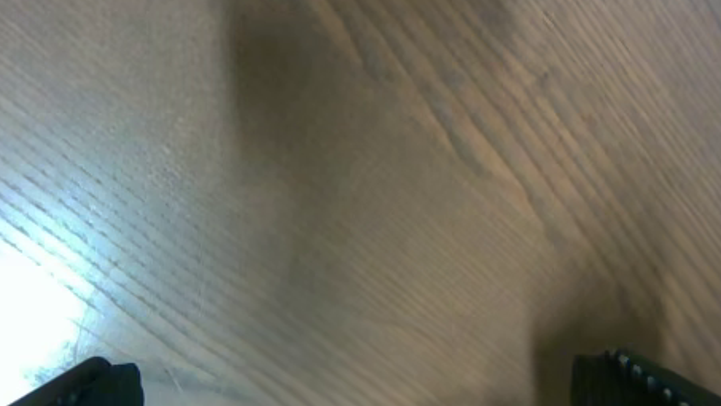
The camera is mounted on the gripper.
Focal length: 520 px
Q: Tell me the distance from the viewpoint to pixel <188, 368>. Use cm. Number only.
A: 27.4
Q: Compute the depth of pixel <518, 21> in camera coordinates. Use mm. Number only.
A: 308
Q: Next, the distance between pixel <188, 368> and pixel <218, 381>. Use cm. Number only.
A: 1.8
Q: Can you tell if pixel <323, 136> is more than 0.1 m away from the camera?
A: Yes.
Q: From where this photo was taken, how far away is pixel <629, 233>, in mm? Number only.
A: 364
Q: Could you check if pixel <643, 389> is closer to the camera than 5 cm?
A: No.
